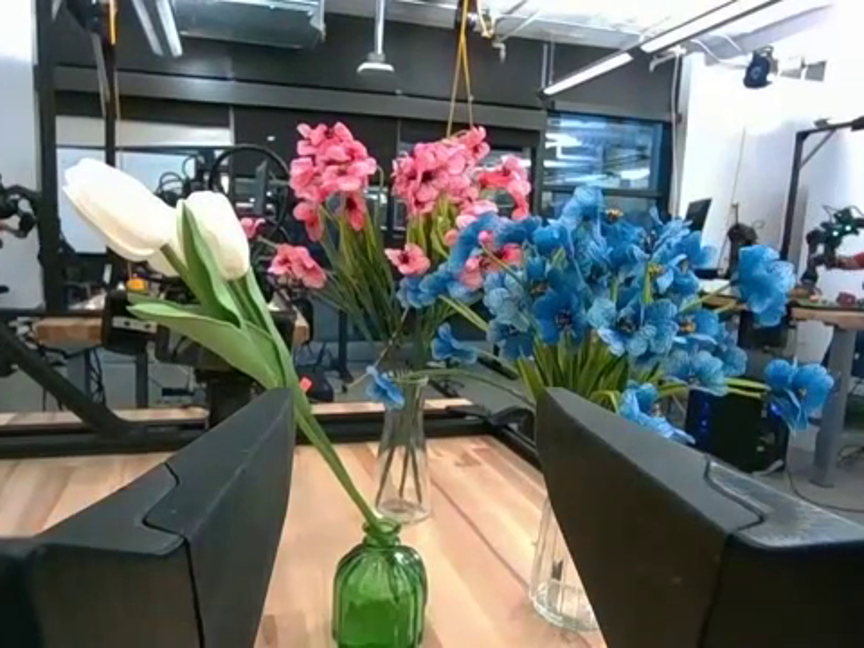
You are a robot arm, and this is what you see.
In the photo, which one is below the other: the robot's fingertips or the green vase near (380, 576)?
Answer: the green vase near (380, 576)
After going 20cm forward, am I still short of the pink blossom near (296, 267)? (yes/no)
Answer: yes
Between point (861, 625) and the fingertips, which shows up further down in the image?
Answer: point (861, 625)
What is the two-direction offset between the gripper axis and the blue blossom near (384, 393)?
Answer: 3mm to the left, 177mm down
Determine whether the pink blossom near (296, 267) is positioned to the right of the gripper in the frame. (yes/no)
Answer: no
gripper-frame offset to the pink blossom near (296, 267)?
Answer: 76mm to the left, 76mm down, 375mm forward
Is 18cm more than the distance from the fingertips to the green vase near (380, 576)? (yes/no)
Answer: no
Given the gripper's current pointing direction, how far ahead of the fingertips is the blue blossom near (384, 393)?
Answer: 346mm
